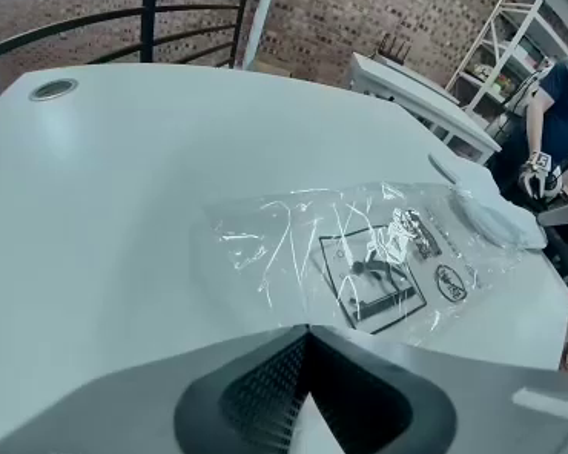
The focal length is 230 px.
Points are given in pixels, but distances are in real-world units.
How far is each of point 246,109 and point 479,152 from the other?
1214 millimetres

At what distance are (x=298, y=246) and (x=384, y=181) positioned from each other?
6.12 inches

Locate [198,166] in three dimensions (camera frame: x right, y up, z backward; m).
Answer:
(-0.073, 0.051, -0.190)

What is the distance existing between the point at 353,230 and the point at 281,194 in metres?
0.069

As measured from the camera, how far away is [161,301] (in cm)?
11.9

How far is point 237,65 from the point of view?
2.199 metres

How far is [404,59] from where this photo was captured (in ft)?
6.165

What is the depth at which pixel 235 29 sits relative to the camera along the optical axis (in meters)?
1.802

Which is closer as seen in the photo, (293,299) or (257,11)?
(293,299)

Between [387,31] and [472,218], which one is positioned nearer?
[472,218]

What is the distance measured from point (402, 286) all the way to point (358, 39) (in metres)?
2.659

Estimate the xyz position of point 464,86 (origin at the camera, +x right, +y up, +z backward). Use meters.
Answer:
(1.973, 1.567, -1.888)

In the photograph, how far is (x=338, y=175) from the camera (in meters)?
0.238

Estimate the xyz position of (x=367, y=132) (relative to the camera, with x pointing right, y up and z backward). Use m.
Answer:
(0.131, 0.151, -0.339)

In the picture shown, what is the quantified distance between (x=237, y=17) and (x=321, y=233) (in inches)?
100.48

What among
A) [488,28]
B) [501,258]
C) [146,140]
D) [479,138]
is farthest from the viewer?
[488,28]

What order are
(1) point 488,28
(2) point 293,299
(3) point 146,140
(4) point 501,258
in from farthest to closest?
(1) point 488,28, (4) point 501,258, (3) point 146,140, (2) point 293,299

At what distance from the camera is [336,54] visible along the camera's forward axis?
202.7cm

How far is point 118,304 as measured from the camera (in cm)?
11.0

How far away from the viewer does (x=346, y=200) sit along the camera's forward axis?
0.215 m

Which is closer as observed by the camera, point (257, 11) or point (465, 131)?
point (465, 131)

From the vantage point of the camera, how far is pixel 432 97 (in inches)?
37.32

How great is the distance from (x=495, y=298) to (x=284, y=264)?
22.8 centimetres
